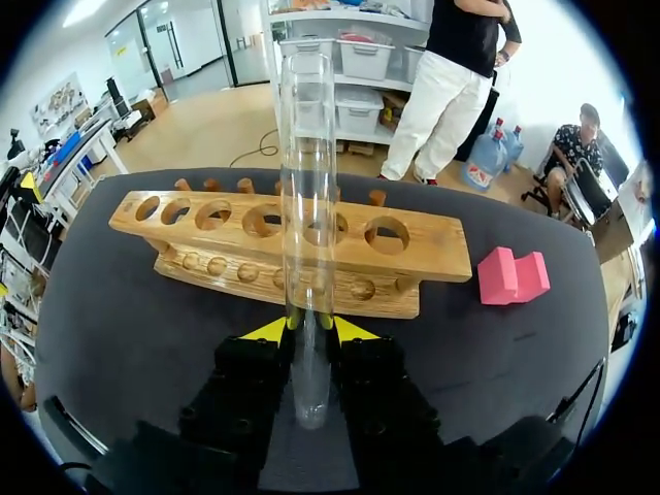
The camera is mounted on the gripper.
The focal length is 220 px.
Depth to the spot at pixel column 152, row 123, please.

88.0 in

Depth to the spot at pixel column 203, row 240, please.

3.9 in

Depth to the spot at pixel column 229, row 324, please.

6.2 in

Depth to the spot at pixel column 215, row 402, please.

1.9 in

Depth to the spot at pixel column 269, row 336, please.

3.3 in

